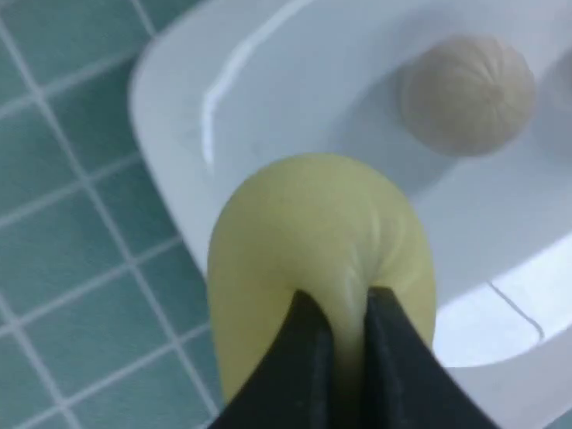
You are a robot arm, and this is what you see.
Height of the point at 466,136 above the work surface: 4 cm
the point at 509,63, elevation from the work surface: 4 cm
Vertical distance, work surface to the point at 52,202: 0 cm
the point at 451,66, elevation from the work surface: 4 cm
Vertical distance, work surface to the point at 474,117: 4 cm
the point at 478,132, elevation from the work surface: 4 cm
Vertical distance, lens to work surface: 28 cm
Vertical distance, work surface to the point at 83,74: 0 cm
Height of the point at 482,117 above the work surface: 4 cm
